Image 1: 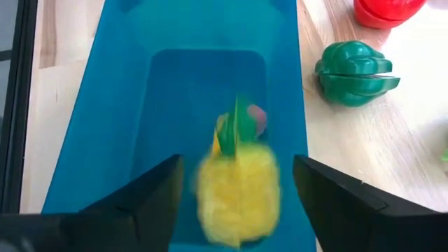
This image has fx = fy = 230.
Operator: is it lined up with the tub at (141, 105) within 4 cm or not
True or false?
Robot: False.
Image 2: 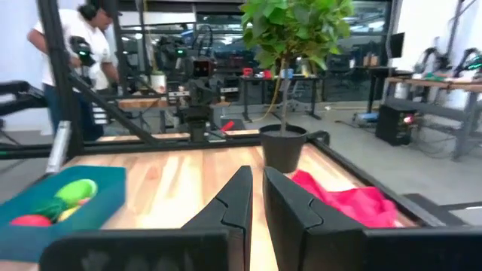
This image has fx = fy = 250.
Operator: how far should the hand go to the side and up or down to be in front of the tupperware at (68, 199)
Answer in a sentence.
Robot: Lining the jaws up with the tupperware at (68, 199) requires a translation of 30.8 cm to the left and 19.7 cm down.
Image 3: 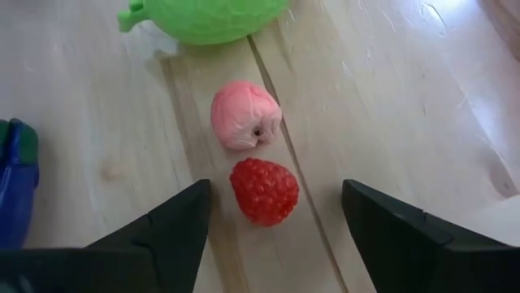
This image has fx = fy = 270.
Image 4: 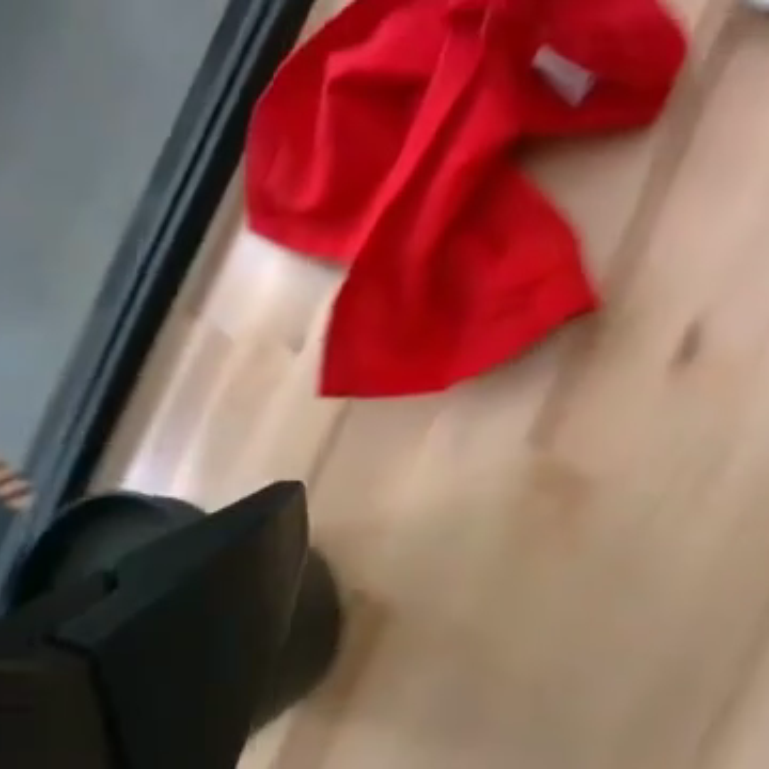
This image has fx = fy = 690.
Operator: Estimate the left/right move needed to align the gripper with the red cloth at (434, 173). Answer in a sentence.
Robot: The lateral shift required before the jaws line up with the red cloth at (434, 173) is 3.6 cm to the left.
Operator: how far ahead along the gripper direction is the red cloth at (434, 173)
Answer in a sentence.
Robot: Measured along the approach axis, the fingertips are short of the red cloth at (434, 173) by 25.9 cm.
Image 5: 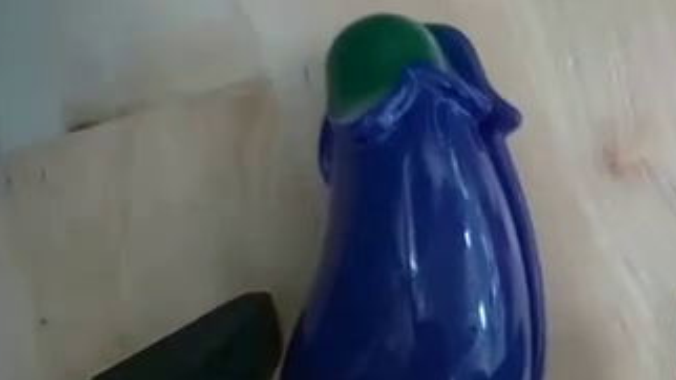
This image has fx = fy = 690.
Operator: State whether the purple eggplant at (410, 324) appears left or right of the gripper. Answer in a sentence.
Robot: Relative to my fingers, the purple eggplant at (410, 324) is on my left.
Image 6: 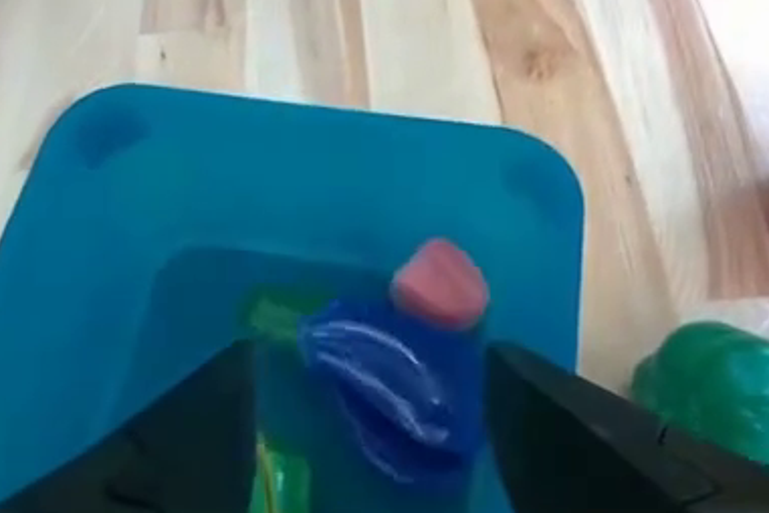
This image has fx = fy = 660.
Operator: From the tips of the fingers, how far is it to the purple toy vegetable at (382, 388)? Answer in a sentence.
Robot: The gap from the gripper tips to the purple toy vegetable at (382, 388) is around 6.1 cm.
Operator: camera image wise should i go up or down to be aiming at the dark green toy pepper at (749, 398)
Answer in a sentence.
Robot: In the gripper's camera frame, the direction toward the dark green toy pepper at (749, 398) is down.
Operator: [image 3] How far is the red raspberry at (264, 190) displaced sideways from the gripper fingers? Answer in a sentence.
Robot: With respect to the gripper tips, the lateral displacement of the red raspberry at (264, 190) is 0.8 cm to the left.
